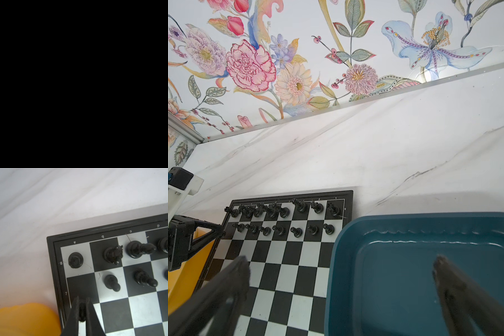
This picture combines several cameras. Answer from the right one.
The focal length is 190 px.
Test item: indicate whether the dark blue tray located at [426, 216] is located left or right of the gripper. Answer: right
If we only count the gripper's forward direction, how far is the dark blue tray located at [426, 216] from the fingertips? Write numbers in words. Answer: twelve centimetres
